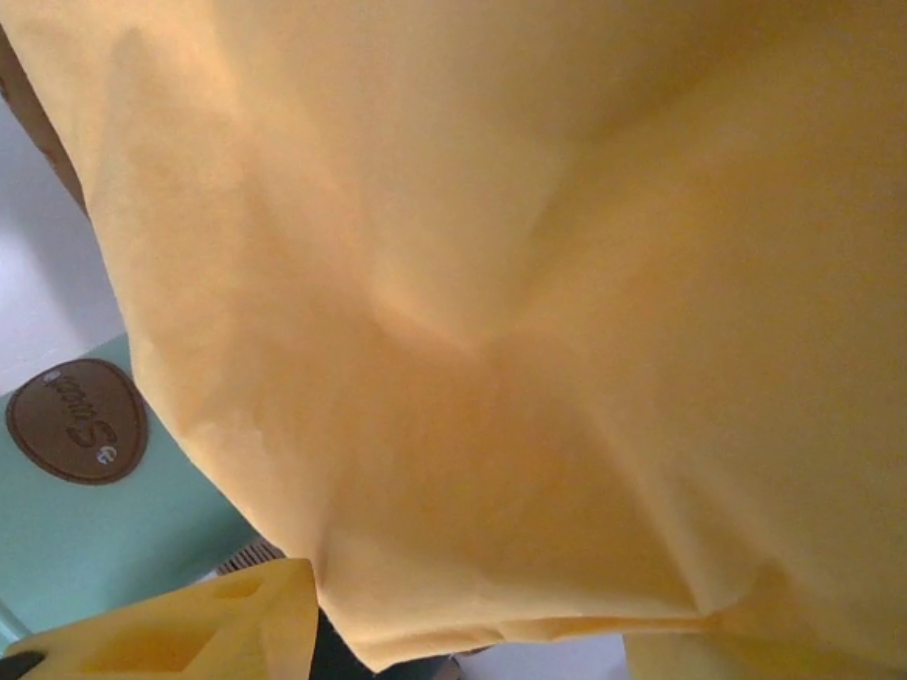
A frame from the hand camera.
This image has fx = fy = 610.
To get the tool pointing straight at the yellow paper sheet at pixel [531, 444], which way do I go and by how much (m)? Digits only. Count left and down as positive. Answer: (-0.008, -0.026)
